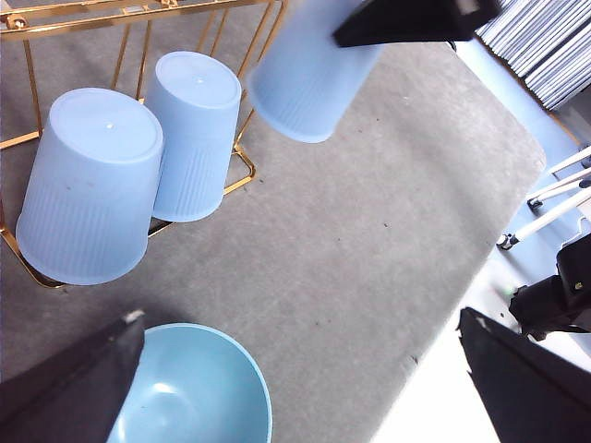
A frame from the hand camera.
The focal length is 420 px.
Q: distance between pixel [12, 341] and pixel [427, 199], in m?
0.488
Quick one: pixel [71, 407] or pixel [355, 422], which is farther out from the camera?
pixel [355, 422]
Which one is more distant from the lens: pixel [427, 199] or pixel [428, 61]?
pixel [428, 61]
How far is pixel [12, 341] from me, looking through this camera, in m?
0.284
Find the depth of pixel [370, 19]. In m, please.
0.203
Give the depth of pixel [322, 179] relative to the camera. In m, please.
0.505
